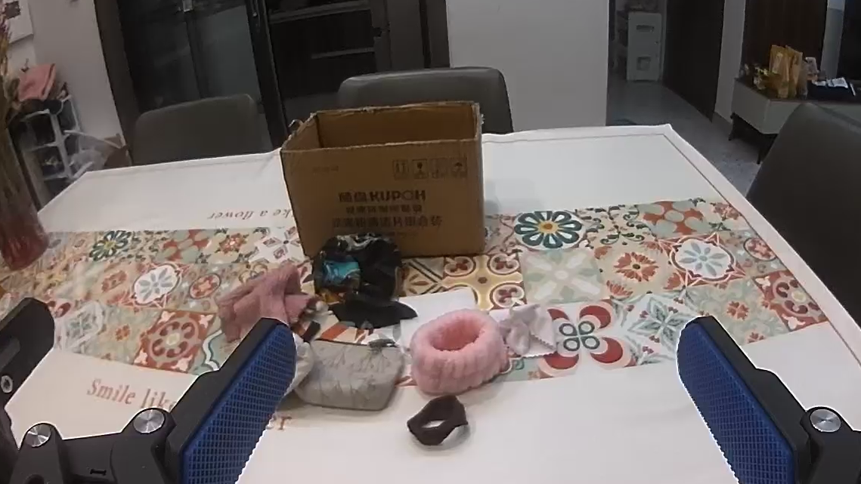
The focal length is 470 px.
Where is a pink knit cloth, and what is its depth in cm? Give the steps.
Position in the image: (460, 351)
Edge pixels: (411, 367), (501, 337)
Size in the image = √((501 − 411)² + (367 − 337)²) = 95 px
True size ≈ 8.1 cm
Distance from the camera = focal length × true size ÷ size in the image = 470 × 8.1 ÷ 95 = 40.1 cm
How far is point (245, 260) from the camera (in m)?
0.570
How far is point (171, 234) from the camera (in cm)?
63.3
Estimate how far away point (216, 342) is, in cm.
43.4
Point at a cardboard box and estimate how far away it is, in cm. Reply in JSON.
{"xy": [401, 174], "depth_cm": 50.7}
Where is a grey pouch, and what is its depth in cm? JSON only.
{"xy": [351, 375], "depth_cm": 38.0}
